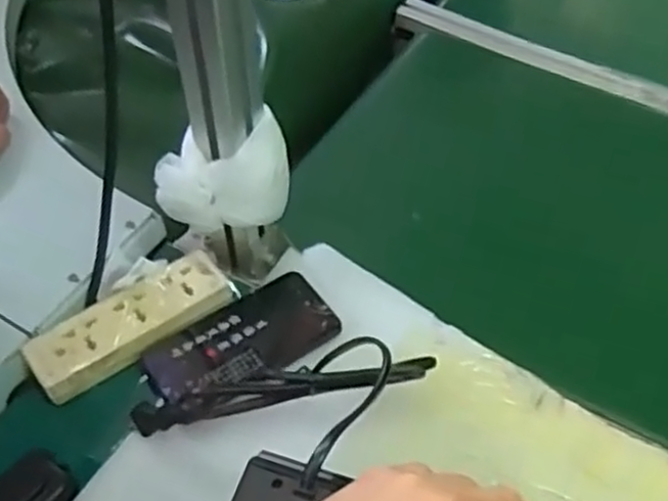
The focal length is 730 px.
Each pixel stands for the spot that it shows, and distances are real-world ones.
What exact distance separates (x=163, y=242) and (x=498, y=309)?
370 mm

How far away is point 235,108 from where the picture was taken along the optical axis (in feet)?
1.719

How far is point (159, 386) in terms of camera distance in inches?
22.54

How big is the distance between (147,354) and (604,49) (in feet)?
2.696

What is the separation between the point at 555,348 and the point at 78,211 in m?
0.517

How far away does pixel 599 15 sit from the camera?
106.5 cm

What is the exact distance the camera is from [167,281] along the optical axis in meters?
0.627

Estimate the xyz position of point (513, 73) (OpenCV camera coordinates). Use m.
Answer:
(0.207, -0.200, 0.859)

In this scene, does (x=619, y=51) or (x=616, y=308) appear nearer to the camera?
(x=616, y=308)

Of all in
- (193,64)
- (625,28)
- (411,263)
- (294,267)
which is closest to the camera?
(193,64)

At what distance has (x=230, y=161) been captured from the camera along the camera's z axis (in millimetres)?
554

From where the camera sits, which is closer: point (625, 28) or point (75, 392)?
point (75, 392)

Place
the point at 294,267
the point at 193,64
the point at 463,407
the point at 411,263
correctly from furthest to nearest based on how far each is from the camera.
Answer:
the point at 411,263, the point at 294,267, the point at 463,407, the point at 193,64

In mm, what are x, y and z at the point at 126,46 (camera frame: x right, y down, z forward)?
(-248, -240, 921)

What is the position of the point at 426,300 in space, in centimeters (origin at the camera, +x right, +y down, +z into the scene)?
(10.3, 5.7, 80.6)

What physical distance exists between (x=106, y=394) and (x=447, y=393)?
0.279 m

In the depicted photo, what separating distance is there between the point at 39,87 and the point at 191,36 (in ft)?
1.532

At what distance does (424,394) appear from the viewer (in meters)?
0.585

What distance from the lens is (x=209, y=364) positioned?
58.7 cm

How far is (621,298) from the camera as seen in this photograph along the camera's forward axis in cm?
78.5

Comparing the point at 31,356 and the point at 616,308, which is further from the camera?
the point at 616,308

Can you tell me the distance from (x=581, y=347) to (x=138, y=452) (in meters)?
0.491

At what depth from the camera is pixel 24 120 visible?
2.403 ft
